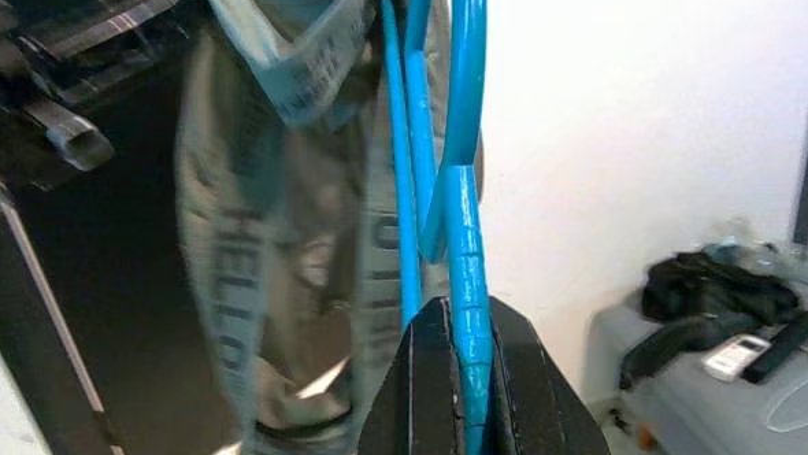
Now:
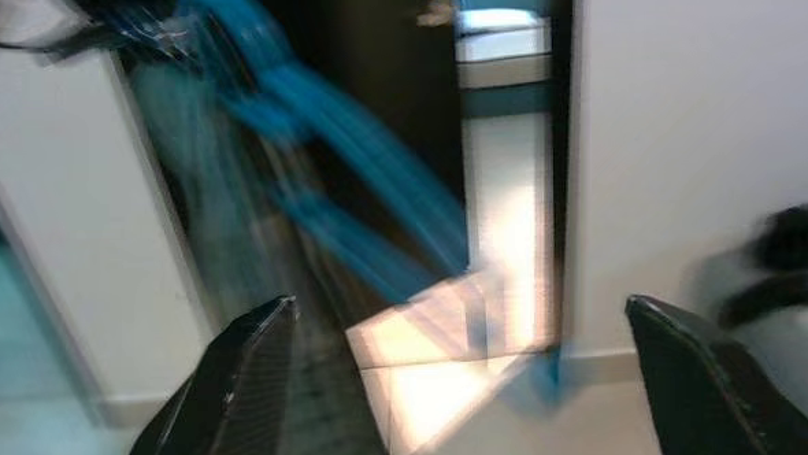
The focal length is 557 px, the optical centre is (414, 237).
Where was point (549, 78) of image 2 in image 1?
hidden
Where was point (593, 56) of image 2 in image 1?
hidden
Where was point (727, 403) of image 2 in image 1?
on the gripper
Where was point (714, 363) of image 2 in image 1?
on the gripper
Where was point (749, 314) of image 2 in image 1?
[647, 368]
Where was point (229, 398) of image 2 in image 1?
on the gripper
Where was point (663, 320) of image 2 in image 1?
on the gripper
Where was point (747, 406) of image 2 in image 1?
on the gripper
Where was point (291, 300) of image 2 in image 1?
on the gripper
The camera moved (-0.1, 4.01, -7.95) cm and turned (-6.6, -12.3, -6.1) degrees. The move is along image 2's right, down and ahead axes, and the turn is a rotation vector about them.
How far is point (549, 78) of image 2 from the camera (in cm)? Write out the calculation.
Match in image 1: hidden, so can't triangulate
Depth ≈ 104.2 cm
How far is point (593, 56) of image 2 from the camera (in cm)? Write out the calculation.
Match in image 1: hidden, so can't triangulate
Depth ≈ 96.5 cm
